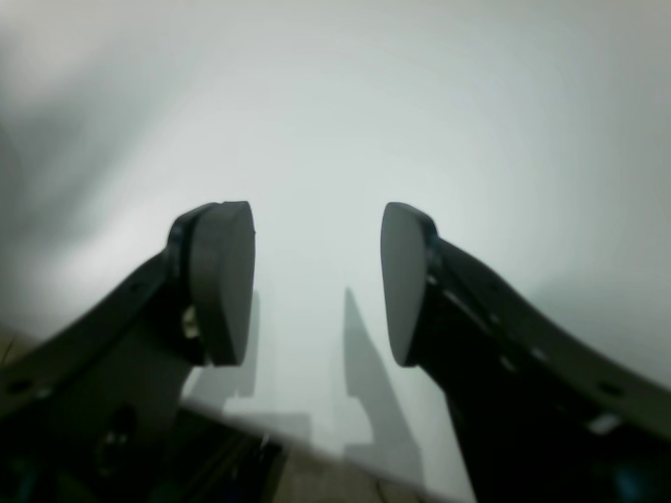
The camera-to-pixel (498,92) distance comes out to 19.4 cm.
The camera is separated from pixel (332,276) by 18.4 cm.
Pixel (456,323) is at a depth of 7.5 cm.
